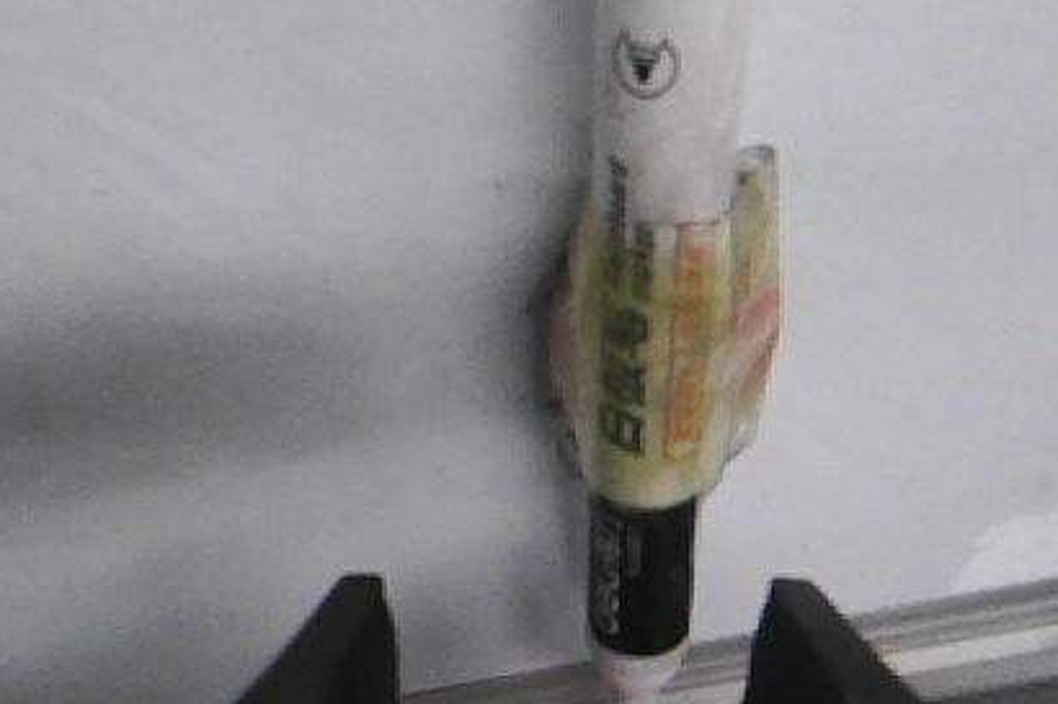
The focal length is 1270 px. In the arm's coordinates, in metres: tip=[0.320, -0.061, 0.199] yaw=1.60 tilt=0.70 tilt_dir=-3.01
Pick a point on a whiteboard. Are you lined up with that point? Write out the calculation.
Whiteboard: pixel (107, 205)
Where the gripper would land if it went straight down: (595, 702)
Error right in the picture ≈ -0.057 m
Error up in the picture ≈ 0.054 m
Picture right, in the arm's axes = (cos(yaw), sin(yaw)) = (cos(1.60), sin(1.60)) = (-0.029, 1.000)
Picture up, in the arm's axes = (-sin(yaw), cos(yaw)) = (-1.000, -0.029)
Move = error right × picture right + error up × picture up = -0.057 × (-0.029, 1.000) + 0.054 × (-1.000, -0.029) = (-0.052, -0.059) m
Target = tip + move = (0.320, -0.061) + (-0.052, -0.059) = (0.268, -0.120) m
Distance to move = √((-0.052)² + (-0.059)²) = 0.079 m
Lined up (within 0.02 m)? 0.079 ≥ 0.02, so no
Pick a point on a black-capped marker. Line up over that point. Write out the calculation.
Black-capped marker: pixel (661, 256)
Where the gripper would land if it went straight down: (595, 702)
Error right in the picture ≈ 0.009 m
Error up in the picture ≈ 0.043 m
Picture right, in the arm's axes = (cos(yaw), sin(yaw)) = (cos(1.60), sin(1.60)) = (-0.029, 1.000)
Picture up, in the arm's axes = (-sin(yaw), cos(yaw)) = (-1.000, -0.029)
Move = error right × picture right + error up × picture up = 0.009 × (-0.029, 1.000) + 0.043 × (-1.000, -0.029) = (-0.043, 0.008) m
Target = tip + move = (0.320, -0.061) + (-0.043, 0.008) = (0.277, -0.053) m
Distance to move = √((-0.043)² + 0.008²) = 0.044 m
Lined up already (within 0.02 m)? 0.044 ≥ 0.02, so no
